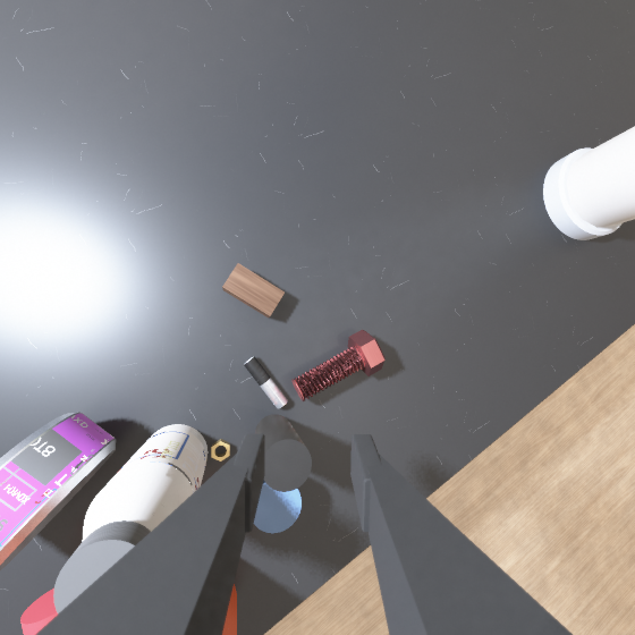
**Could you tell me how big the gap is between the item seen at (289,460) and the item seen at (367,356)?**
0.7 inches

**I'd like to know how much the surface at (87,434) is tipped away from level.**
80 deg

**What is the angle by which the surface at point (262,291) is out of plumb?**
90 deg

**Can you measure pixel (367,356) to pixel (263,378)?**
3.2 inches

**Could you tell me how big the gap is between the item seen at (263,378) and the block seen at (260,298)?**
1.3 inches

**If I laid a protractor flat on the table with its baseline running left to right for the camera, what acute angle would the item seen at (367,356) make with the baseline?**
27 deg

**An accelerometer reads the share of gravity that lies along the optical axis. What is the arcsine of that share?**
76 deg

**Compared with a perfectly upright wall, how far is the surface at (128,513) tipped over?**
19 deg

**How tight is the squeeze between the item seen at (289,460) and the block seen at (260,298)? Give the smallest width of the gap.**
3.0 inches

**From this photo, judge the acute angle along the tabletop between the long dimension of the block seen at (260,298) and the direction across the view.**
31 deg

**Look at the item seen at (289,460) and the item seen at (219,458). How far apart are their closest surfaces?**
0.7 inches

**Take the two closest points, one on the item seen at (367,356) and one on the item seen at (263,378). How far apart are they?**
0.4 inches

